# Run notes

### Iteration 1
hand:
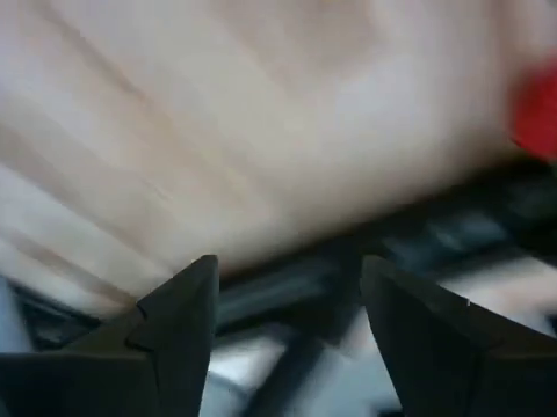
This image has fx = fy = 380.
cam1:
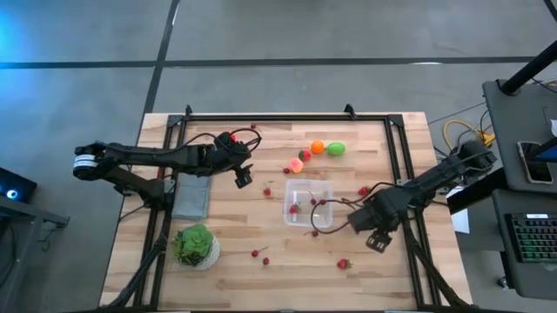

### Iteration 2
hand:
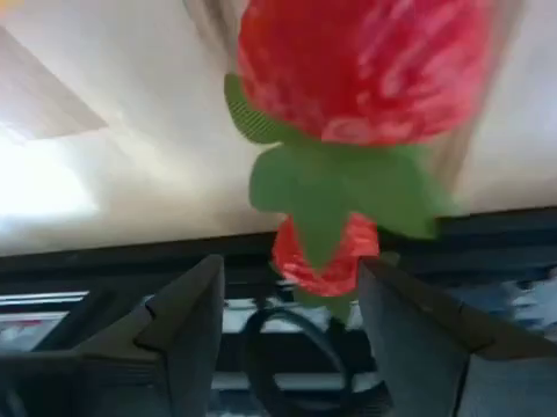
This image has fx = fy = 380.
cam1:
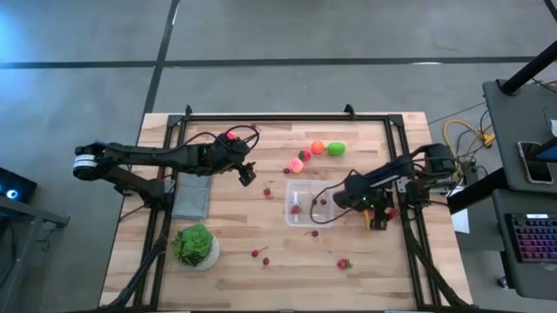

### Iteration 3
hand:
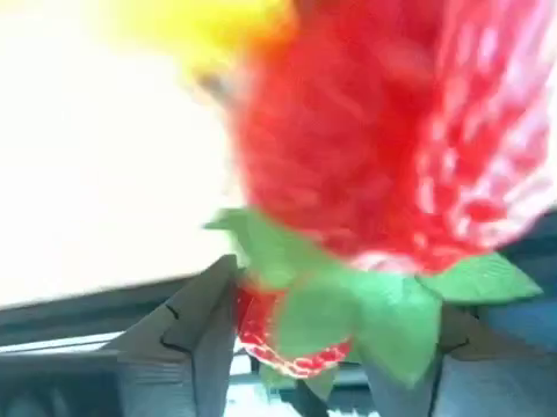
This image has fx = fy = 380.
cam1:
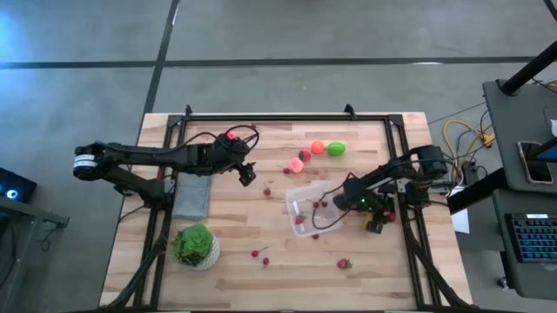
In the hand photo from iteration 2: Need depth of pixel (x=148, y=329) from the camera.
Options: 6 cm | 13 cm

6 cm

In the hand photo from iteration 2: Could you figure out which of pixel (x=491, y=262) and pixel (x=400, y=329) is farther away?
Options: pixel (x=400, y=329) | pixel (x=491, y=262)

pixel (x=491, y=262)

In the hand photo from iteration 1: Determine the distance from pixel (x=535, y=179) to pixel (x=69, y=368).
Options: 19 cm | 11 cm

19 cm

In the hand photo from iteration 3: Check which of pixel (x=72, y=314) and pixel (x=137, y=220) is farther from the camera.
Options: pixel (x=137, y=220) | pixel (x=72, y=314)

pixel (x=72, y=314)

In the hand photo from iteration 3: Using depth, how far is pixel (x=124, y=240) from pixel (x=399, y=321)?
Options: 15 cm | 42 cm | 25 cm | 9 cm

9 cm

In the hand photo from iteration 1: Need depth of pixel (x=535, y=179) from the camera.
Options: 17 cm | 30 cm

17 cm

